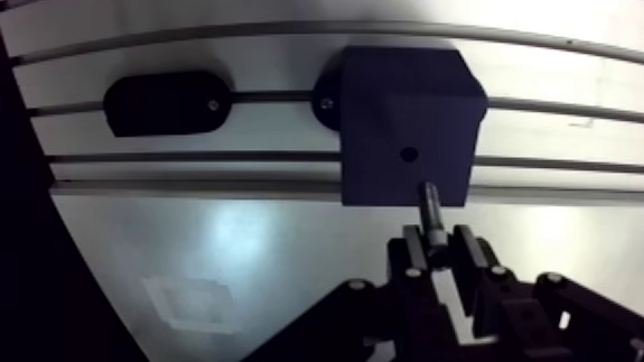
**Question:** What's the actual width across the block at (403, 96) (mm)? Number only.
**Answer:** 74

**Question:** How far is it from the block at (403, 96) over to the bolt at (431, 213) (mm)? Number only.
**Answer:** 64

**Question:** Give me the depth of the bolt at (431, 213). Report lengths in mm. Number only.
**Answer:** 187

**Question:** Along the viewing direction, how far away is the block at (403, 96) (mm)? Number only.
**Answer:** 212

